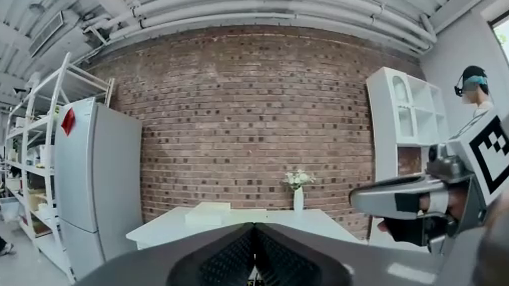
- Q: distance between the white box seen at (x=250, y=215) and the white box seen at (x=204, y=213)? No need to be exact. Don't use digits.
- thirty-four centimetres
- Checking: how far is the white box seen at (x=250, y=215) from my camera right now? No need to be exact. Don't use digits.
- one hundred eight centimetres
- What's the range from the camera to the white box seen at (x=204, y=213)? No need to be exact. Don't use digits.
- ninety-five centimetres
